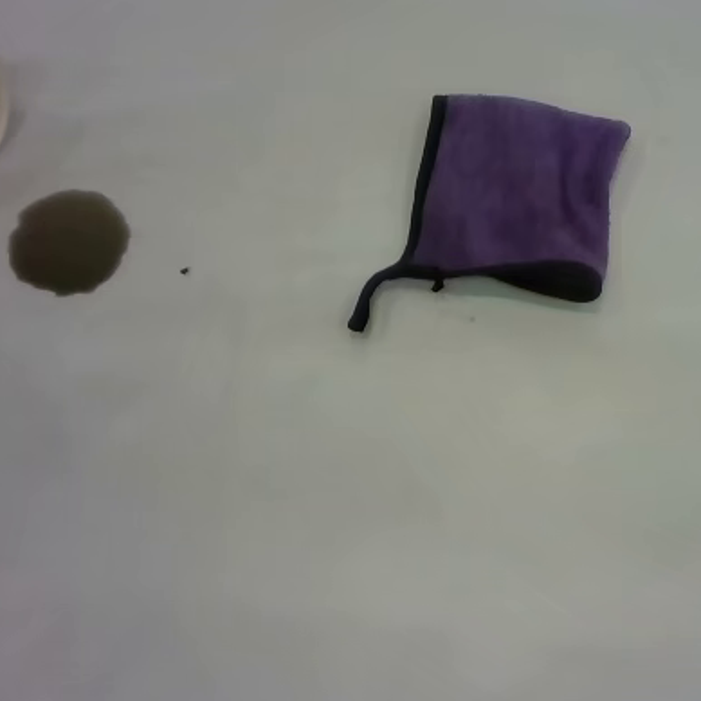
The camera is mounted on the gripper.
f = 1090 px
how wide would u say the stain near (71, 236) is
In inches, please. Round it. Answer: ~2 inches
